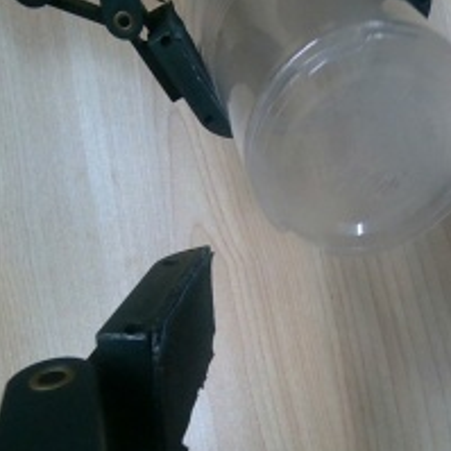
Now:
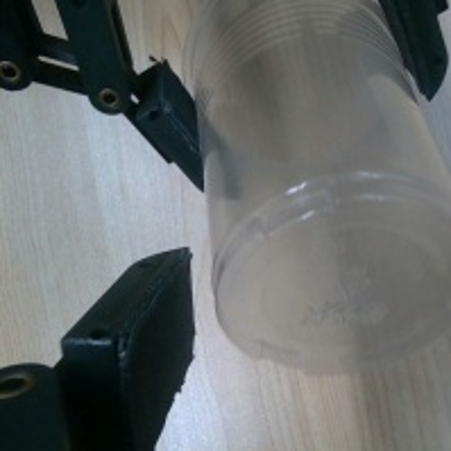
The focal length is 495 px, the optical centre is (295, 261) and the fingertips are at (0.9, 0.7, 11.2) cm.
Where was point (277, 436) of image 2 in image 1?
[261, 411]
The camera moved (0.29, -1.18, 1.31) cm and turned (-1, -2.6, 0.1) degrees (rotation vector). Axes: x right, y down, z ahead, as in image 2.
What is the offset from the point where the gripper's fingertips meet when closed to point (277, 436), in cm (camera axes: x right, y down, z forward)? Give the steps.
In image 1: (261, 411)
Lens distortion: small
Without the rotation = (261, 411) rotated by (1, 2.6, -0.1) degrees = (284, 401)
Disparity in y = 401 - 436 = -35 px
Pixels from centre = 401 - 261 = 140 px
Depth = (focal length · move down - pixels from centre · move ahead) / disparity = (495 · (-1.18) - 140 · 1.31) / (-35) = (-584.1 - 183.4) / (-35) = -767.5 / (-35) = 21.9 cm
Right of the camera = (x - centre x) · depth / focal length = (277 - 295) · 21.9 / 495 = -0.8 cm
Down from the camera = (y - centre y) · depth / focal length = (436 - 261) · 21.9 / 495 = 7.7 cm
Offset = (right, down, depth) - fingertips = (-0.8, 7.7, 21.9) - (0.9, 0.7, 11.2) = (-1.7, 7.0, 10.7) cm
Would the fingertips close on that exact spot? no
